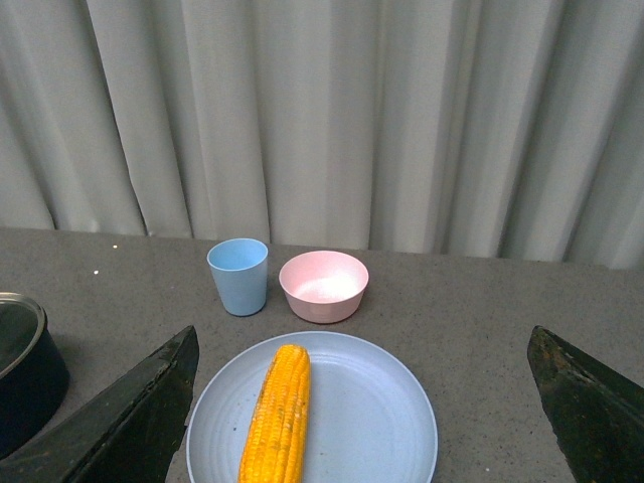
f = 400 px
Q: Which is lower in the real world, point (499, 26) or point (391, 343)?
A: Point (391, 343)
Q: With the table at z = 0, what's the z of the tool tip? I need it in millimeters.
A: 285 mm
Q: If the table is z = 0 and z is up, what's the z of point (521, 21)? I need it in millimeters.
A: 341 mm
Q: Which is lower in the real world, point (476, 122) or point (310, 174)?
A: Point (310, 174)
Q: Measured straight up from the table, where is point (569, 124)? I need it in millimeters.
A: 214 mm
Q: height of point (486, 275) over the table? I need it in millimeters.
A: 0 mm
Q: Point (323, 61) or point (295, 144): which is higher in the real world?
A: Point (323, 61)
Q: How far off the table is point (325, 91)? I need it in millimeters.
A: 256 mm
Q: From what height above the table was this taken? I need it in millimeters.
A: 356 mm
